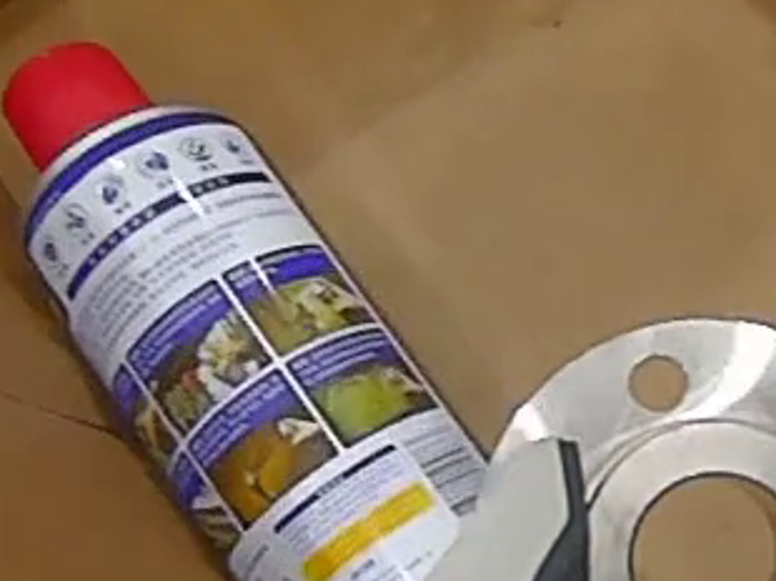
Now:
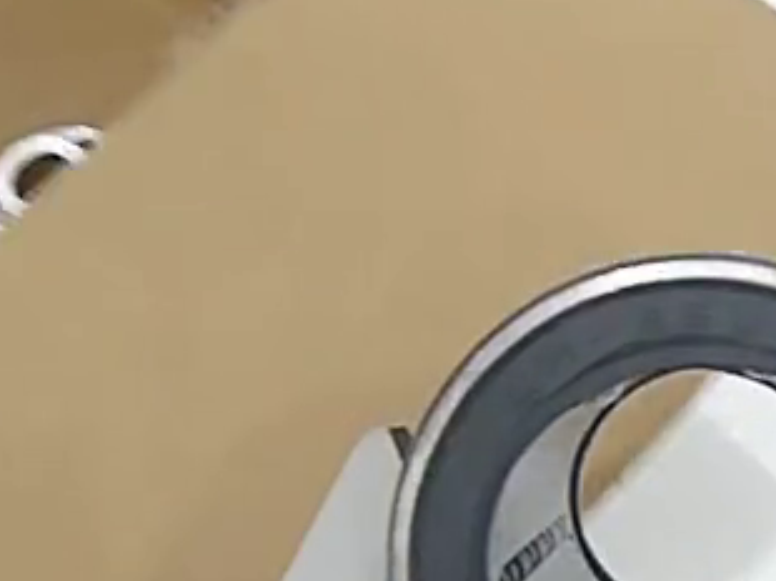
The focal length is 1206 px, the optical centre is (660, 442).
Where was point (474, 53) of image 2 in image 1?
out of view
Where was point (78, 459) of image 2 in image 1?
out of view
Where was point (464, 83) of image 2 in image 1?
out of view
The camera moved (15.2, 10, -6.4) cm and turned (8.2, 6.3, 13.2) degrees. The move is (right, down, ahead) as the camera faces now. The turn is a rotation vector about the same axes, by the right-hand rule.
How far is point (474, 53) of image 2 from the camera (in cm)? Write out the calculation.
Same point in image 1: out of view, so can't triangulate
Estimated depth: about 22.5 cm
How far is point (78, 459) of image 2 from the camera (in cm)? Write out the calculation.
Same point in image 1: out of view, so can't triangulate
Estimated depth: about 20.0 cm
